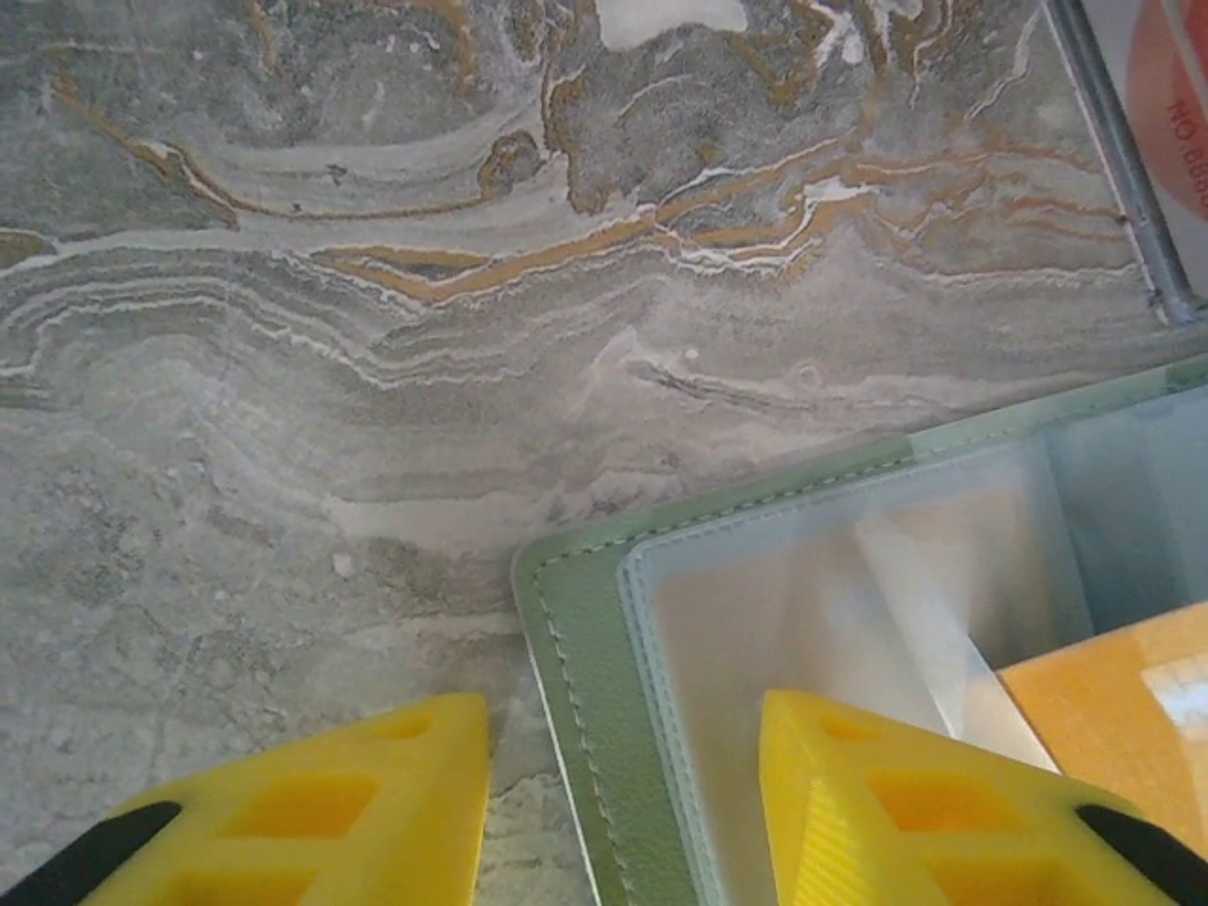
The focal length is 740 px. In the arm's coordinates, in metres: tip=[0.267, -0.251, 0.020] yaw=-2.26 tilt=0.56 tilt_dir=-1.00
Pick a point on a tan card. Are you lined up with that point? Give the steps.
Tan card: pixel (1114, 720)
Where the gripper would land: (616, 722)
Offset right in the image ≈ 0.060 m
Offset up in the image ≈ 0.001 m
Image right, in the arm's axes = (cos(yaw), sin(yaw)) = (cos(-2.26), sin(-2.26)) = (-0.636, -0.772)
Image up, in the arm's axes = (-sin(yaw), cos(yaw)) = (0.772, -0.636)
Move = offset right × image right + offset up × image up = 0.060 × (-0.636, -0.772) + 0.001 × (0.772, -0.636) = (-0.037, -0.047) m
Target = tip + move = (0.267, -0.251) + (-0.037, -0.047) = (0.230, -0.298) m
Distance to move = √((-0.037)² + (-0.047)²) = 0.060 m
Lined up (within 0.02 m)? 0.060 ≥ 0.02, so no
